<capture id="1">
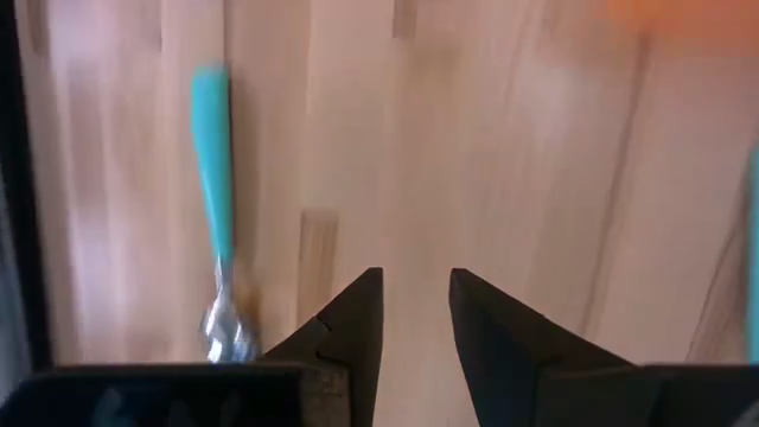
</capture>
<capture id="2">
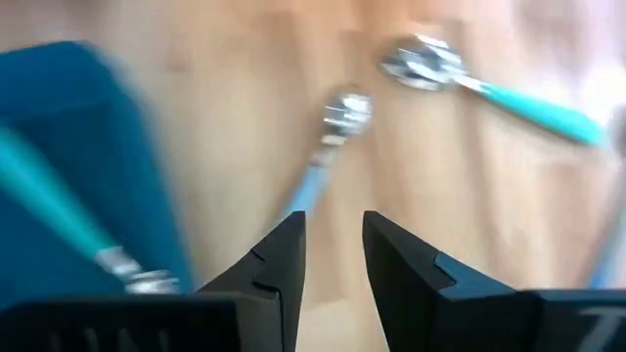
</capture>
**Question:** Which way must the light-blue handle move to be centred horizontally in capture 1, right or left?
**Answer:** Right

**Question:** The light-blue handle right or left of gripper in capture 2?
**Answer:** Right

